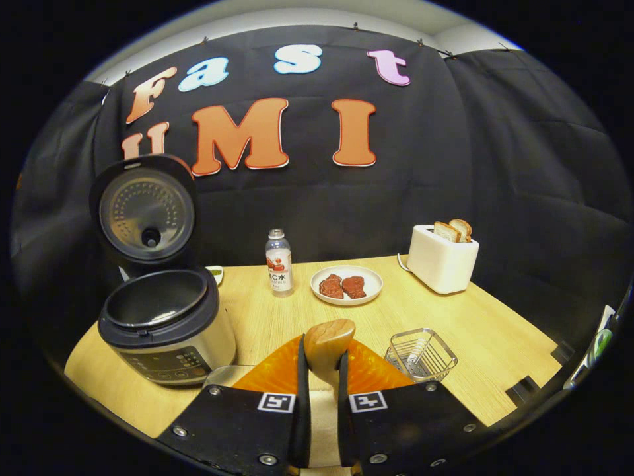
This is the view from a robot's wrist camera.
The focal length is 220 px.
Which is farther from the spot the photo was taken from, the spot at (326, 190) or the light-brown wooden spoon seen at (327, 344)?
the spot at (326, 190)

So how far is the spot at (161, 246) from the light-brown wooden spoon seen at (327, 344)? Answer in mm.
about 403 mm

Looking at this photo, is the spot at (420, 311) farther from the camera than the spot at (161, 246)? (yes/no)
yes

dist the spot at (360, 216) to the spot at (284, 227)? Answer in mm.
about 294 mm

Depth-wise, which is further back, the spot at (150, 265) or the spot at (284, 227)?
the spot at (284, 227)

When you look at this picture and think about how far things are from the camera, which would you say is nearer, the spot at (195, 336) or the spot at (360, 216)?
the spot at (195, 336)

